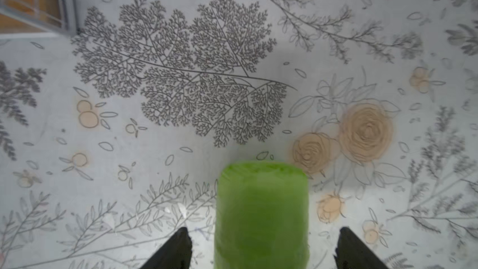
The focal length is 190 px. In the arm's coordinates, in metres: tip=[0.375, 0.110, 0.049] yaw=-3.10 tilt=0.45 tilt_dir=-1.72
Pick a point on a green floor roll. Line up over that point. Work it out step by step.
Green floor roll: pixel (260, 194)
Spot straight below the gripper: (264, 237)
Gap right in the image ≈ -0.003 m
Gap up in the image ≈ 0.024 m
Image right, in the arm's axes = (cos(yaw), sin(yaw)) = (cos(-3.10), sin(-3.10)) = (-0.999, -0.042)
Image up, in the arm's axes = (-sin(yaw), cos(yaw)) = (0.042, -0.999)
Move = gap right · image right + gap up · image up = -0.003 · (-0.999, -0.042) + 0.024 · (0.042, -0.999) = (0.004, -0.024) m
Target = tip + move = (0.375, 0.110) + (0.004, -0.024) = (0.379, 0.086) m
Distance to move = √(0.004² + (-0.024)²) = 0.024 m
Lined up before moving (within 0.02 m)? 0.024 ≥ 0.02, so no
